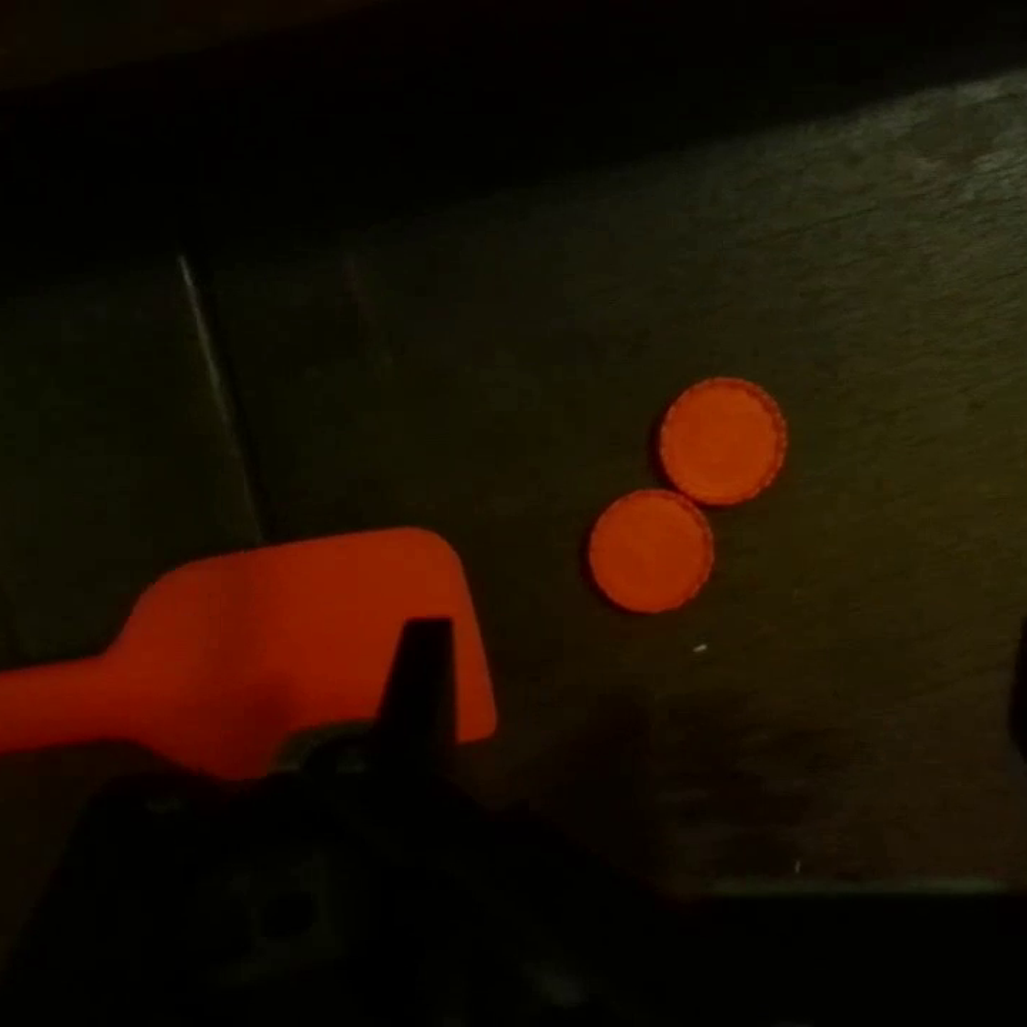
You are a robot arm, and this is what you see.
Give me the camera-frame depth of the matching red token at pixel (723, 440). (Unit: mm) 262
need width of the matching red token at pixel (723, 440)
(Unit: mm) 32
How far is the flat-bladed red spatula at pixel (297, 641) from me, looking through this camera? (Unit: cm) 26.5
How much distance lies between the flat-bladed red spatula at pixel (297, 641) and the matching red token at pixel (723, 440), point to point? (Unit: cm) 11.9
